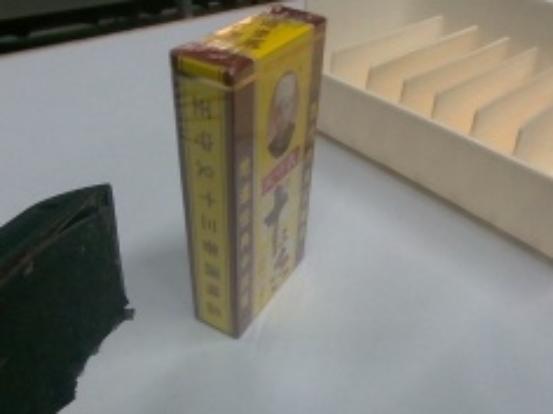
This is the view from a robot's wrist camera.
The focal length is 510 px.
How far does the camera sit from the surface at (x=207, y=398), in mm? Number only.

203

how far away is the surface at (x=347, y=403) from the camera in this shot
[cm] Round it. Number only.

20

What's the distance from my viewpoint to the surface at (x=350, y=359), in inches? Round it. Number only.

9

